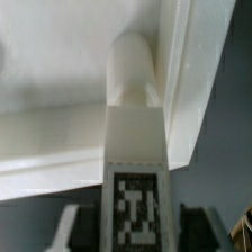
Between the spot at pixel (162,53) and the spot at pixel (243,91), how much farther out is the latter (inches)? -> 1.8
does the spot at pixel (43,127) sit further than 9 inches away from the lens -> no
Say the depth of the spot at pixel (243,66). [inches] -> 5.6
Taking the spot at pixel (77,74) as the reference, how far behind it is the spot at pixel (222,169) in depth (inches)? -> 3.4
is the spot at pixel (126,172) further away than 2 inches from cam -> yes
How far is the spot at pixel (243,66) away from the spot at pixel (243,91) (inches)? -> 0.7
